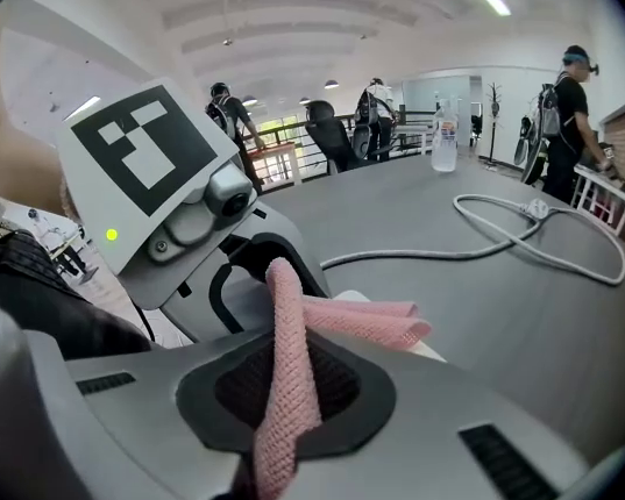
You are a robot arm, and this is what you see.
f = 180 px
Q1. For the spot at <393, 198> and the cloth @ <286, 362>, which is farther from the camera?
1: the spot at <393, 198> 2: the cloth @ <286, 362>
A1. 1: the spot at <393, 198>

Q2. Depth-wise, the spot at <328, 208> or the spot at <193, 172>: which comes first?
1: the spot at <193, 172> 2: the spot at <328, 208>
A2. 1: the spot at <193, 172>

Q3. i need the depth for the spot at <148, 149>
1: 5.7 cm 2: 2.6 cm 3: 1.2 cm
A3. 1: 5.7 cm

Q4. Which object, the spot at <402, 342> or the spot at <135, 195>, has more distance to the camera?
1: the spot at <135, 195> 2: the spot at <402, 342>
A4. 2: the spot at <402, 342>

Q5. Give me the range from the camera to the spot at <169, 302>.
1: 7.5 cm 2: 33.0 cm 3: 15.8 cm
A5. 1: 7.5 cm

